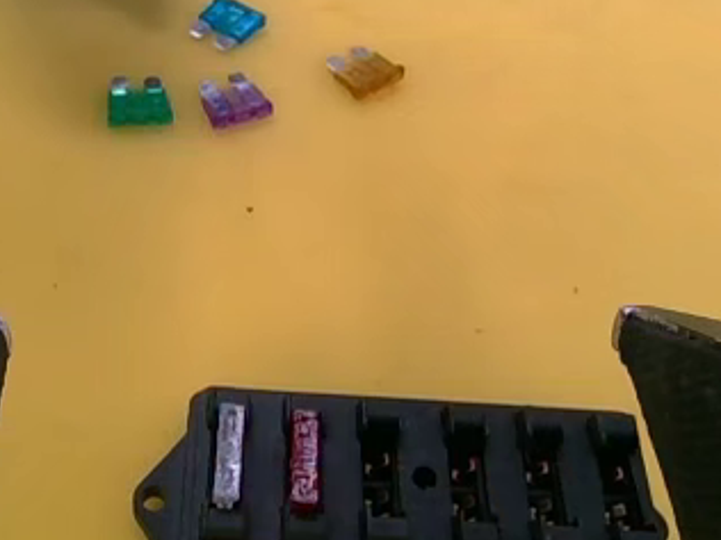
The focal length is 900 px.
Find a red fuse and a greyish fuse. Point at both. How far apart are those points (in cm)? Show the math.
Red fuse: at (306, 454), depth ≈ 18.5 cm
Greyish fuse: at (229, 456), depth ≈ 18.5 cm
Offset in the image plane ≈ 1.6 cm
Depth offset = 18.5 − 18.5 = 0.0 cm
Total distance = √(offset in the image plane² + depth offset²) = √(1.6² + 0.0²) = 1.6 cm
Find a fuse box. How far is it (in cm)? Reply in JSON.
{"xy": [414, 513], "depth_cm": 18.5}
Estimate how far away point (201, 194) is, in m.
0.27
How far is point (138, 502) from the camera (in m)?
0.20
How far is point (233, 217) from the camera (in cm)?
26.1
